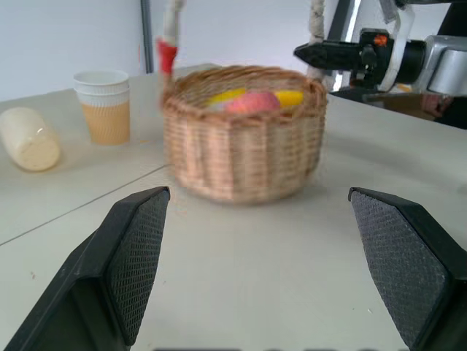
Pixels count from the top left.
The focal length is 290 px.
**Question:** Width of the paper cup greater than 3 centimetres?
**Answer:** Yes

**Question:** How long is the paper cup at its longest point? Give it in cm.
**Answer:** Around 10.6 centimetres

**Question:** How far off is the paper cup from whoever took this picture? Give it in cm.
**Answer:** Around 38.5 centimetres

